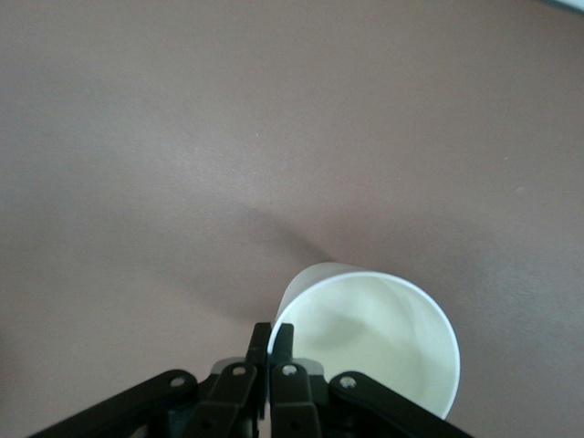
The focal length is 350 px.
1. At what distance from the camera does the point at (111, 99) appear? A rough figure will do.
24 centimetres.
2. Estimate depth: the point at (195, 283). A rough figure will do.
24 centimetres.
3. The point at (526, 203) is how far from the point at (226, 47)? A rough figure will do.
22 centimetres.
